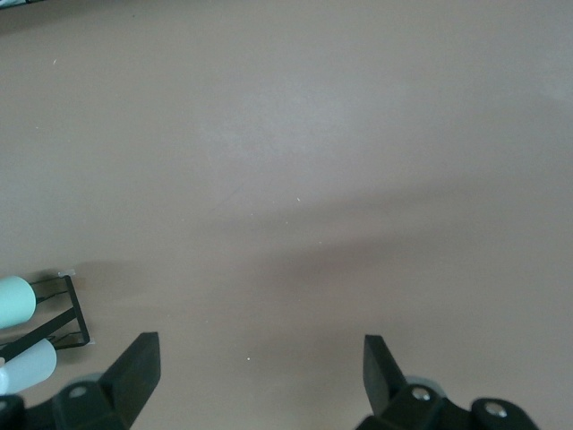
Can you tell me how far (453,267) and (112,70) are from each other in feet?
2.08

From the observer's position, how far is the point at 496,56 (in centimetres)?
50.8

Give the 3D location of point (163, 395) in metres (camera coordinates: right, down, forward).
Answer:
(-0.233, 0.333, 0.639)

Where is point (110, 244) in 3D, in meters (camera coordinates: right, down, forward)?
(-0.309, 0.048, 0.597)

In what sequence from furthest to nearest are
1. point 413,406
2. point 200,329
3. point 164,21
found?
point 200,329 → point 164,21 → point 413,406

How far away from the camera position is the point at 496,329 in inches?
22.73

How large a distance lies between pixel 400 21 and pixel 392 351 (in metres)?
0.53

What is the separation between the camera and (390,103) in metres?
0.53

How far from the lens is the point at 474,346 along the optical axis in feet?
1.92

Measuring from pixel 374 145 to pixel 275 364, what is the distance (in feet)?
1.35

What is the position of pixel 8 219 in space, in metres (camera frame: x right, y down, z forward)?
(-0.491, 0.006, 0.601)

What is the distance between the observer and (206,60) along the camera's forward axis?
21.07 inches

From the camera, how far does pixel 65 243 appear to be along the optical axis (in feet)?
1.98

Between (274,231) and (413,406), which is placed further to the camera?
(274,231)

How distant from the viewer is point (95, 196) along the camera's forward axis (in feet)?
1.92

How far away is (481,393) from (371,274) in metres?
0.29

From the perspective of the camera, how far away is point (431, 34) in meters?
0.51

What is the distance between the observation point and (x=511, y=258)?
556 millimetres

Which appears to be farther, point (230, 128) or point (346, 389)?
point (346, 389)

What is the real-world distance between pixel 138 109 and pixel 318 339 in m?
0.49

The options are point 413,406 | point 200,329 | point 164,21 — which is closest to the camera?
point 413,406

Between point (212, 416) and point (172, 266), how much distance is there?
0.967ft

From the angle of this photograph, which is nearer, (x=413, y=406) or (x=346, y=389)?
(x=413, y=406)
